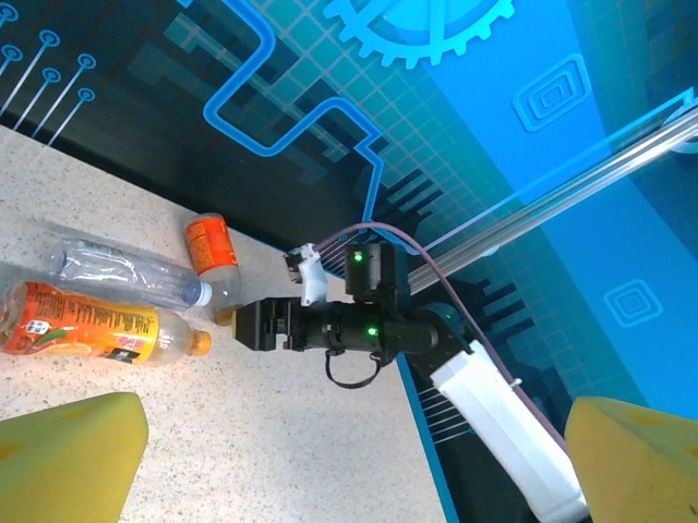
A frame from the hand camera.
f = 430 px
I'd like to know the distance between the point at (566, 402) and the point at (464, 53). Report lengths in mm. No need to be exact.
Approx. 646 millimetres.
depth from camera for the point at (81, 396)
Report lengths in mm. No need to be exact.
Approx. 406 millimetres.
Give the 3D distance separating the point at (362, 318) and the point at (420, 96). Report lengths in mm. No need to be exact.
Approx. 353 millimetres.
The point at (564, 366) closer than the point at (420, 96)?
No.
